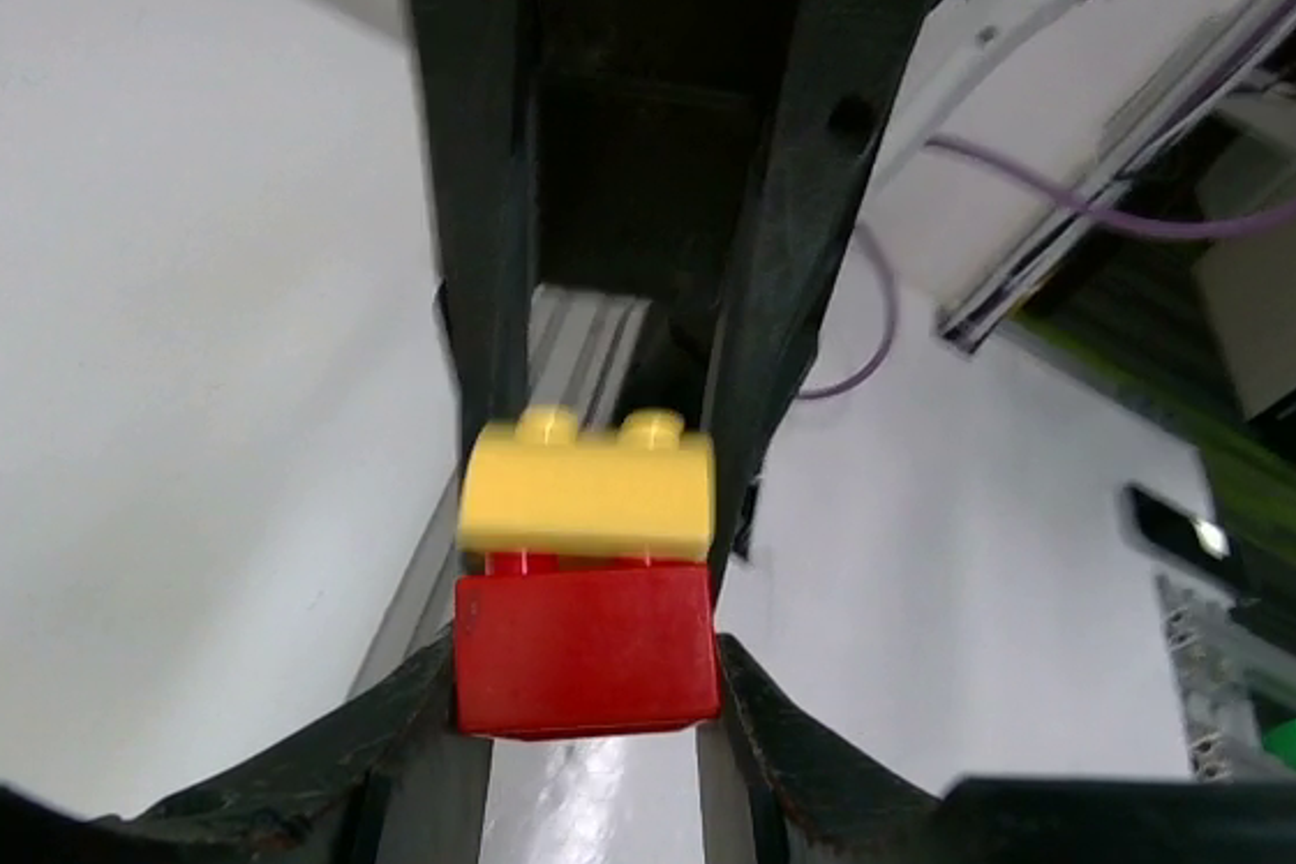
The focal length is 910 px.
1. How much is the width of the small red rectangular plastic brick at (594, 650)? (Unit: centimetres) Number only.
2.0
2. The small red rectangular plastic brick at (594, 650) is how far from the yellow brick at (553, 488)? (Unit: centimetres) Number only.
2.2
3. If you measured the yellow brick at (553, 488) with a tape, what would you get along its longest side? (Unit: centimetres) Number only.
3.2
